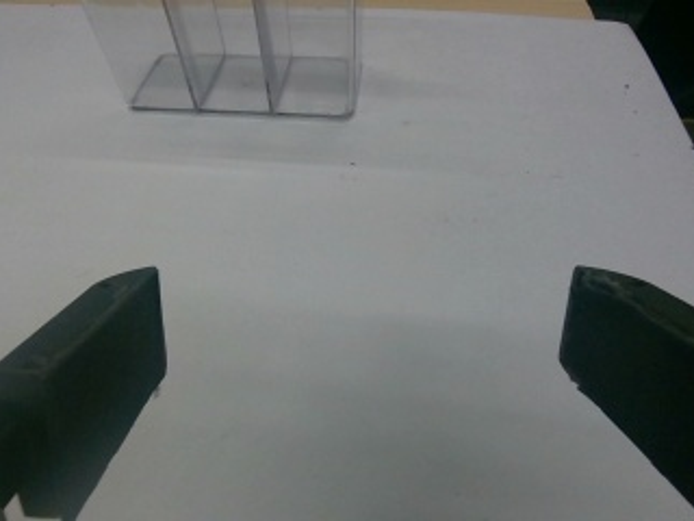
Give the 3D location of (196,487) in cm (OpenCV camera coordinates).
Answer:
(-4.8, 7.1, 14.5)

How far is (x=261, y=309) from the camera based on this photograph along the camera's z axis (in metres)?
0.184

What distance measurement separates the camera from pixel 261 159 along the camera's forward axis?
23.6cm

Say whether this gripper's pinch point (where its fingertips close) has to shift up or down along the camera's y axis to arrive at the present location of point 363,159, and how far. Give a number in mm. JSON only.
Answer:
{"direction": "up", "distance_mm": 57}

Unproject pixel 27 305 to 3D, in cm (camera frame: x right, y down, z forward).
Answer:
(-13.2, 1.8, 18.5)

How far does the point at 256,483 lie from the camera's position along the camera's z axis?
0.146 metres

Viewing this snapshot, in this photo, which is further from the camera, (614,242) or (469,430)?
(614,242)

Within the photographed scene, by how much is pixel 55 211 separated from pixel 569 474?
23.6 centimetres

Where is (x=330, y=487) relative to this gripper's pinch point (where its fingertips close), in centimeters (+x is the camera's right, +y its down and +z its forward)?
(-0.7, 6.4, 3.3)

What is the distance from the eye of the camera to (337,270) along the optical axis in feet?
0.640

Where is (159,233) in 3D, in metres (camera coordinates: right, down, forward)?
(-0.085, -0.012, 0.207)

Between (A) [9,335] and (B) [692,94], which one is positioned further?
(B) [692,94]

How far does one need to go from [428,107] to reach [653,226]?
123mm

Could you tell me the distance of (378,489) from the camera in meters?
0.146

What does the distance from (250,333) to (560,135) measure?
185mm

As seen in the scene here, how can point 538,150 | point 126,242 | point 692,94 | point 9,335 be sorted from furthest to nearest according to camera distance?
point 692,94
point 538,150
point 126,242
point 9,335

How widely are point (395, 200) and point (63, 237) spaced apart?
0.152m

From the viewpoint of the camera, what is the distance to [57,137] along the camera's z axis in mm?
249

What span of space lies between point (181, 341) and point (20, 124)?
18.4 cm

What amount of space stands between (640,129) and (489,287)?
0.136 m

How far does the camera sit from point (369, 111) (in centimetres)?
25.9

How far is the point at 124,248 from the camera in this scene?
0.202 meters

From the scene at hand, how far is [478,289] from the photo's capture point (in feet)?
0.623

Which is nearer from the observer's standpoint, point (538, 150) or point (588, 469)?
point (588, 469)

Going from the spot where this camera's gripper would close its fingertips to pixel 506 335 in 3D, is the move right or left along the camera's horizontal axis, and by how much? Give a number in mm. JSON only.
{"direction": "right", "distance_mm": 57}

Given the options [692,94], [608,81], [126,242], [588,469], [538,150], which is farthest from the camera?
[692,94]

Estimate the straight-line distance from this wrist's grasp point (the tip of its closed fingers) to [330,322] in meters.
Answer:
0.071
